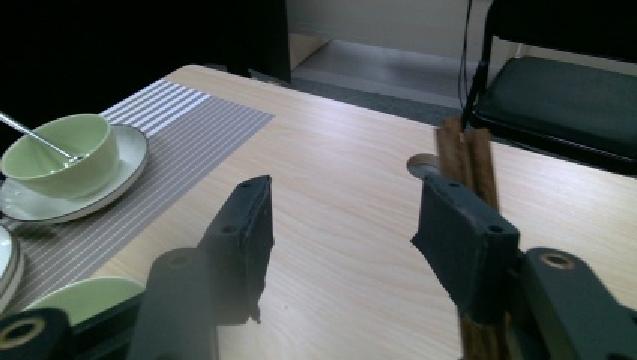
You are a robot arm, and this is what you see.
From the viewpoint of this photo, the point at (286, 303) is thirty centimetres away.
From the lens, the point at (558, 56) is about one hundred nineteen centimetres away.
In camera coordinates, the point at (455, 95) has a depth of one hundred fifty-nine centimetres.
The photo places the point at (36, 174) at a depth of forty-one centimetres.
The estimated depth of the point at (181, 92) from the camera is sixty-one centimetres.
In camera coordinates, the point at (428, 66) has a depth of one hundred eighty centimetres.
